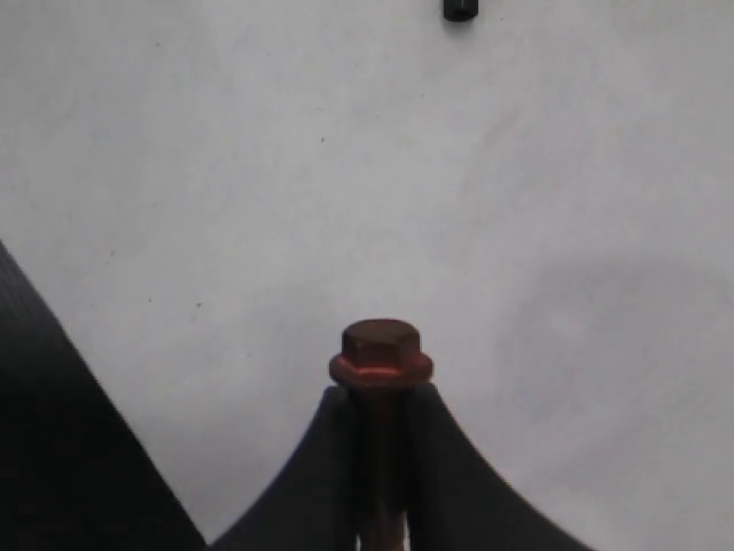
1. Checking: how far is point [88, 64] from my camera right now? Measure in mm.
About 284 mm.
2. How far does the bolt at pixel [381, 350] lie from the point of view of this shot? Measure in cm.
Estimated at 9.9 cm.
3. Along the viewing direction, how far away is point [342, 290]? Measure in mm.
The camera is 292 mm from point [342, 290].
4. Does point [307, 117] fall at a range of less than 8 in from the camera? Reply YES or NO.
NO
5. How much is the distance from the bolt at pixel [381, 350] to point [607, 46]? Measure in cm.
Roughly 27.4 cm in a straight line.
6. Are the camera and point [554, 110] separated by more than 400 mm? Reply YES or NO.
NO
